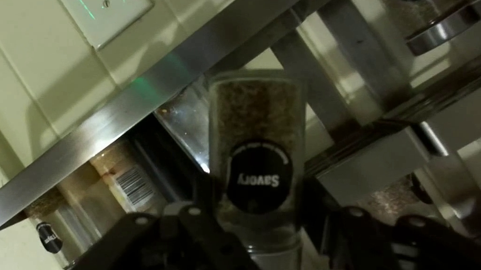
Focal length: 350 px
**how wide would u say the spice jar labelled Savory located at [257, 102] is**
about 3.9 cm

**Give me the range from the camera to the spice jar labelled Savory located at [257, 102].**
about 13.6 cm

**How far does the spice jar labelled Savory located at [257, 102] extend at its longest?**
about 7.5 cm

